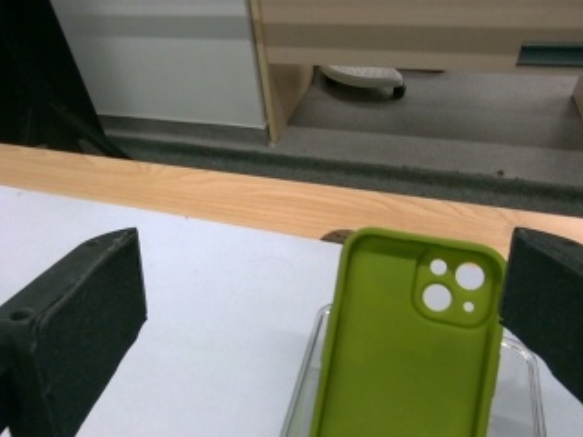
the spot at pixel (137, 30) camera depth (cm): 140
depth separation the spot at pixel (381, 50) to the spot at pixel (279, 86) (cm): 31
the spot at pixel (372, 197) z-depth (cm): 40
the spot at pixel (470, 182) distance from viewpoint (cm): 133
the spot at pixel (496, 115) depth (from camera) (cm): 161
the spot at pixel (414, 104) distance to camera (cm): 172
d(the spot at pixel (381, 50), the spot at pixel (137, 30)) (cm): 86
